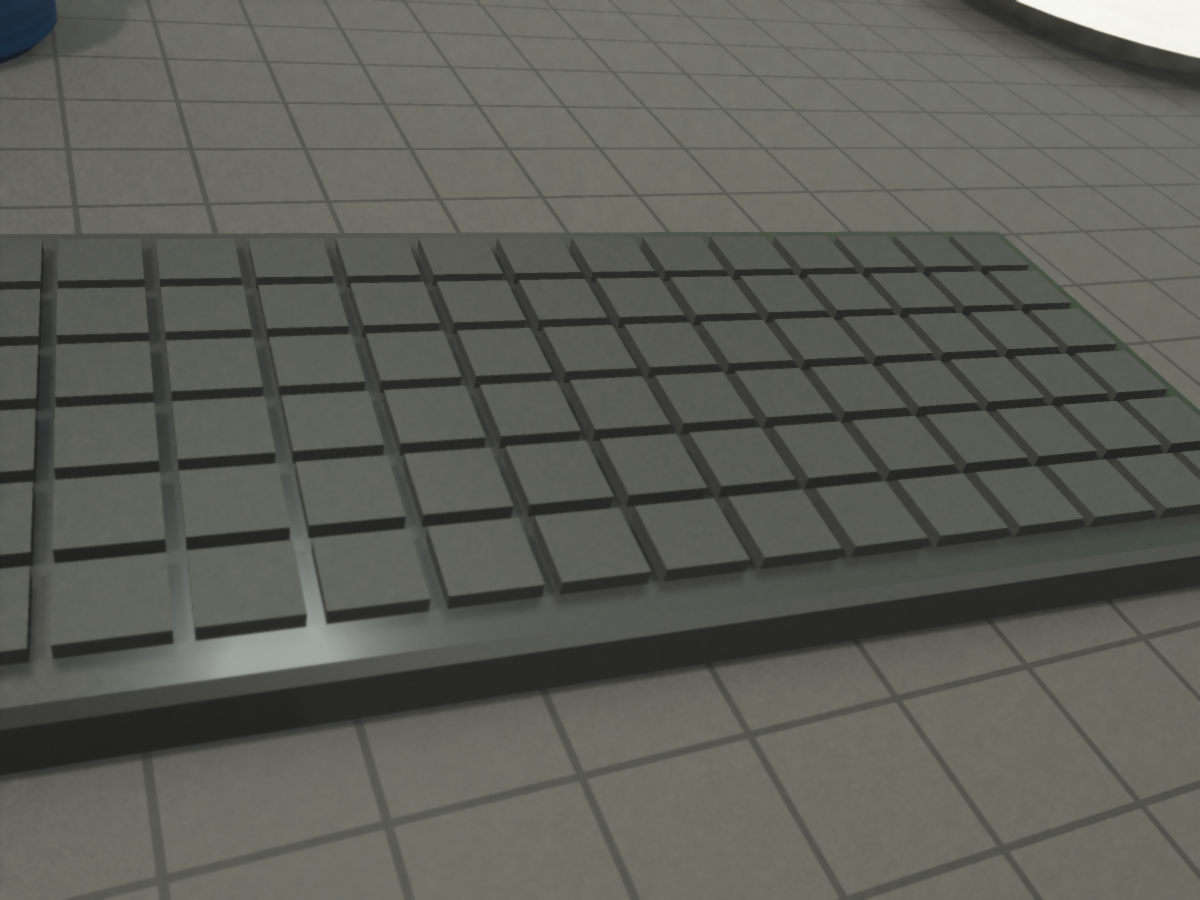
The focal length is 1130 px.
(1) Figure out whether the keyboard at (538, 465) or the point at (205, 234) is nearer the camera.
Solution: The keyboard at (538, 465).
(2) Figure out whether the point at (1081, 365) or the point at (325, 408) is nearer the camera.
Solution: The point at (325, 408).
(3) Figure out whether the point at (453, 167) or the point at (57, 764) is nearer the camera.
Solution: The point at (57, 764).
